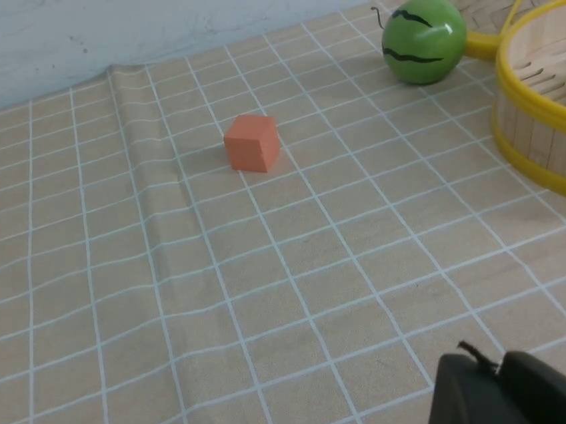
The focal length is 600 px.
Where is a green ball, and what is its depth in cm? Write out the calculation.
Location: (425, 25)
Opposite edges: (382, 42), (465, 42)
Apparent size = 465 - 382 = 83 px
True size ≈ 7.3 cm
Distance from the camera = focal length · true size / apparent size = 600 · 7.3 / 83 = 52.8 cm
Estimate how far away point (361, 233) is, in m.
0.449
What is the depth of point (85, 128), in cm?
64.7
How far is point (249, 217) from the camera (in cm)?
48.8
